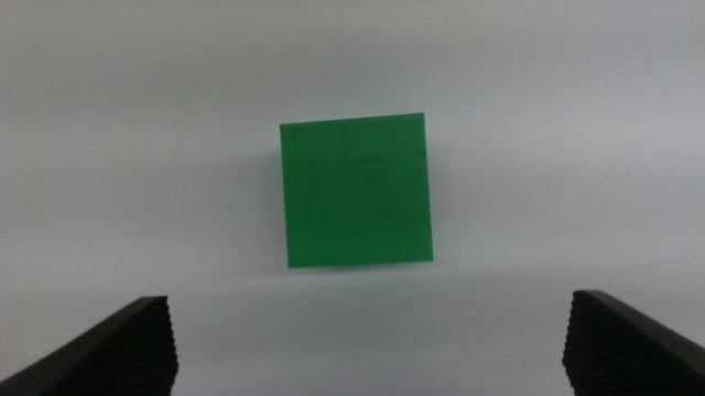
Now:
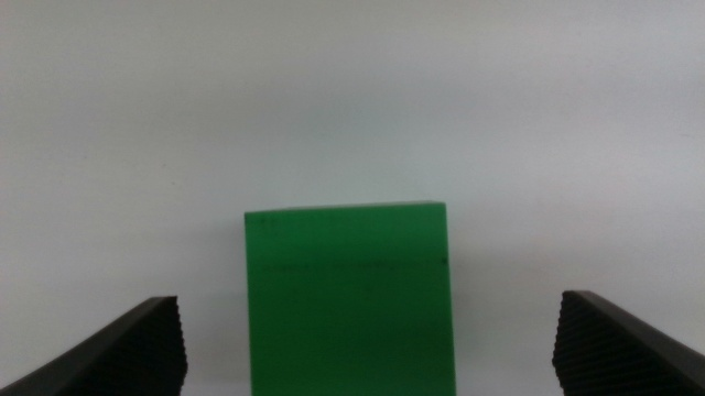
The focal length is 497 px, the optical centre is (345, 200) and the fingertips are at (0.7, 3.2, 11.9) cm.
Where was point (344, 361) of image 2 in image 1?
[351, 226]
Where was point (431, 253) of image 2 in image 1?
[413, 149]
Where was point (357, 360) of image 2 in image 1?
[360, 225]
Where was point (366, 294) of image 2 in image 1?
[365, 178]
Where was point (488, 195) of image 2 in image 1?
[464, 125]
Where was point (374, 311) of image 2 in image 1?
[371, 190]
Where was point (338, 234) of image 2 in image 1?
[347, 138]
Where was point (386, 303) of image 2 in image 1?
[379, 184]
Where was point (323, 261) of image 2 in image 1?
[336, 156]
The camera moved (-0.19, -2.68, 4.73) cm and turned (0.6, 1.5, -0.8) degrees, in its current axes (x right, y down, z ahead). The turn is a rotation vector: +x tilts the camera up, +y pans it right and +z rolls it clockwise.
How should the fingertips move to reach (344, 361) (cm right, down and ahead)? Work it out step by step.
Same point in image 1: (351, 226)
Lens distortion: small
With the camera's turn undone = (351, 226) rotated by (-0.6, -1.5, 0.8) degrees = (338, 231)
Shift in y = 231 - 361 = -130 px
Pixels from centre = 231 - 200 = 31 px
Depth = (focal length · move down - pixels from centre · move ahead) / shift = (497 · (-2.68) - 31 · 4.73) / (-130) = (-1331.96 - 146.63) / (-130) = -1478.59 / (-130) = 11.4 cm
Right of the camera = (x - centre x) · depth / focal length = (344 - 345) · 11.4 / 497 = 0.0 cm
Down from the camera = (y - centre y) · depth / focal length = (361 - 200) · 11.4 / 497 = 3.7 cm
Offset = (right, down, depth) - fingertips = (0.0, 3.7, 11.4) - (0.7, 3.2, 11.9) = (-0.7, 0.5, -0.5) cm
Is that point where the fingertips would close? yes
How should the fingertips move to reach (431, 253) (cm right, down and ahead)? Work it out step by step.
Same point in image 1: (413, 149)
Lens distortion: small
With the camera's turn undone = (413, 149) rotated by (-0.6, -1.5, 0.8) degrees = (400, 155)
Shift in y = 155 - 253 = -98 px
Pixels from centre = 155 - 200 = -45 px
Depth = (focal length · move down - pixels from centre · move ahead) / shift = (497 · (-2.68) - (-45) · 4.73) / (-98) = (-1331.96 - (-212.85)) / (-98) = -1119.11 / (-98) = 11.4 cm
Right of the camera = (x - centre x) · depth / focal length = (431 - 345) · 11.4 / 497 = 2.0 cm
Down from the camera = (y - centre y) · depth / focal length = (253 - 200) · 11.4 / 497 = 1.2 cm
Offset = (right, down, depth) - fingertips = (2.0, 1.2, 11.4) - (0.7, 3.2, 11.9) = (1.3, -2.0, -0.5) cm
Is that point where the fingertips would close? no
